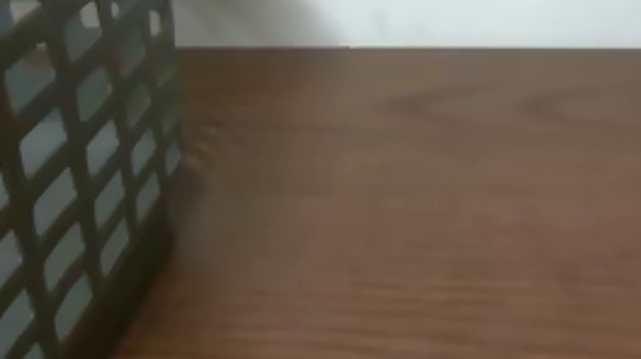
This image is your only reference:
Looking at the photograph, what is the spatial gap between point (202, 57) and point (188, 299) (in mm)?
289

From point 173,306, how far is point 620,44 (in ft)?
1.301

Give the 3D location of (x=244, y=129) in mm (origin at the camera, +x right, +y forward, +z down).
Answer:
(-45, 523, -32)

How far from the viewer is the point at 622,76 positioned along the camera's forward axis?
1.785 ft

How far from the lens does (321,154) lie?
19.28 inches

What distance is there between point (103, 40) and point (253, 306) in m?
0.136

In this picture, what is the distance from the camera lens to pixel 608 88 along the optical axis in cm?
53.1

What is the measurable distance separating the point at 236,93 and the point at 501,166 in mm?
205

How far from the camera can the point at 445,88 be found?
55.2 centimetres

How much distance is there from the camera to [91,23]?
0.969ft

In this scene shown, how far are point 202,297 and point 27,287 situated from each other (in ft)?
0.402

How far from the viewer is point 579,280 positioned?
14.28 inches

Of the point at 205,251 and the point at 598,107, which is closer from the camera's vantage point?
the point at 205,251

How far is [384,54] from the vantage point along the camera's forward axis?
61.0 cm

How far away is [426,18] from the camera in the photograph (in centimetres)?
60.4

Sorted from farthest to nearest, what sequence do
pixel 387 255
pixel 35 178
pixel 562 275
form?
pixel 387 255 → pixel 562 275 → pixel 35 178

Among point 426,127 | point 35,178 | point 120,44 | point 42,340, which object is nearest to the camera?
point 35,178

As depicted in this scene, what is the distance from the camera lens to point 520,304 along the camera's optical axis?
0.353m

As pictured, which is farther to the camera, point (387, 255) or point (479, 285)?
point (387, 255)

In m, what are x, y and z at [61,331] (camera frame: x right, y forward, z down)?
(-0.088, 0.304, 0.053)

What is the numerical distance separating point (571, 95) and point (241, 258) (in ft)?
0.850

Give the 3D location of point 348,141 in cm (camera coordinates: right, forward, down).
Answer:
(1.9, 49.9, -2.3)

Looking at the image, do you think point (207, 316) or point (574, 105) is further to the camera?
point (574, 105)
